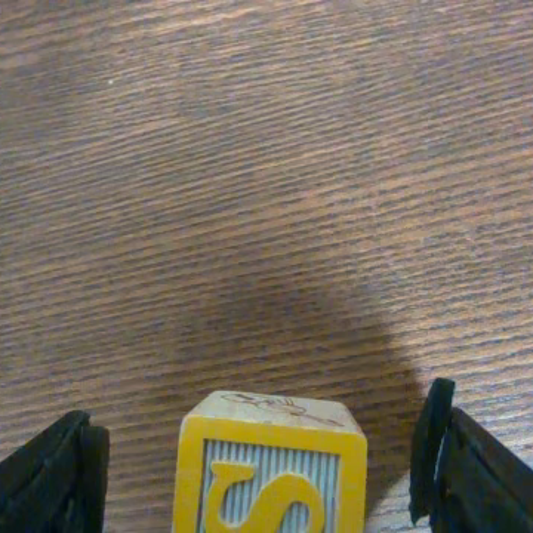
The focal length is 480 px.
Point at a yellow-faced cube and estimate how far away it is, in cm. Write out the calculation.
Position in the image: (273, 449)
Edges: (178, 461), (366, 461)
Span in the image = 366 - 178 = 188 px
Actual span ≈ 3.1 cm
Distance = focal length * actual span / span in the image = 480 * 3.1 / 188 = 7.9 cm
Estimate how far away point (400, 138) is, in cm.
11.3
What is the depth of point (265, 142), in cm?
11.7
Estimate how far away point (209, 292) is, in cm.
11.4
